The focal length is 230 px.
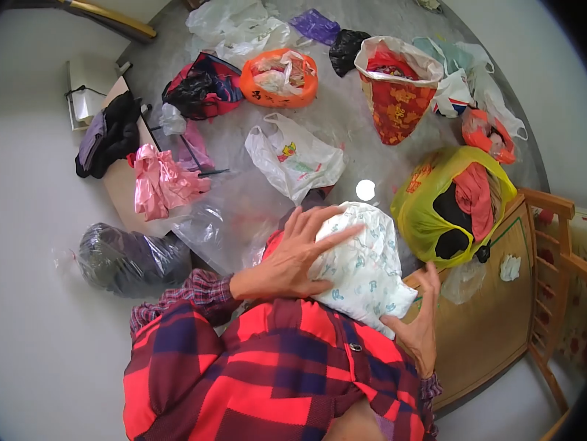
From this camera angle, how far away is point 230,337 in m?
0.23

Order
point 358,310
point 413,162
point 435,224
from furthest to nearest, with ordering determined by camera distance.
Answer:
1. point 413,162
2. point 435,224
3. point 358,310

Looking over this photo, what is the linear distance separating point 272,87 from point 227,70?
42.9cm

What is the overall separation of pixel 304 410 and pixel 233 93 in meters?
1.31

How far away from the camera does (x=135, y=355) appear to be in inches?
7.02

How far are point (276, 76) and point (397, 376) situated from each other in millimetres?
1087

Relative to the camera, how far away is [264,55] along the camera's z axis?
83.9 centimetres

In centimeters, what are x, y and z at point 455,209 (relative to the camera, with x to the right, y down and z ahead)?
(59.0, -4.4, 66.6)

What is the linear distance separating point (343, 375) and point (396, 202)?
1058 millimetres

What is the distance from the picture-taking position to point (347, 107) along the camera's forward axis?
106.9 centimetres

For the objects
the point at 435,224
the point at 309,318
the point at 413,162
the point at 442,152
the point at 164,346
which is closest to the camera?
the point at 164,346

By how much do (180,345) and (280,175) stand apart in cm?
87.5

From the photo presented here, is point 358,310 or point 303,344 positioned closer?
point 303,344

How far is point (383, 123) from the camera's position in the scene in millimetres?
923

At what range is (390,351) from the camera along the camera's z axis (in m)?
0.23

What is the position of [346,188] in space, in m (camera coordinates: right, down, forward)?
(0.284, -0.173, 1.193)

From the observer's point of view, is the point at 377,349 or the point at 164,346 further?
the point at 377,349

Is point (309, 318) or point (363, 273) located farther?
point (363, 273)

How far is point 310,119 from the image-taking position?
1.11 m

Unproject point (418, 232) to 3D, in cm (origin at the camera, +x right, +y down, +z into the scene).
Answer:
(47.4, 4.2, 76.2)

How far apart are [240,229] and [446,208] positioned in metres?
0.79

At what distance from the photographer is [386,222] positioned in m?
0.45

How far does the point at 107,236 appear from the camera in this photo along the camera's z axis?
0.64 metres
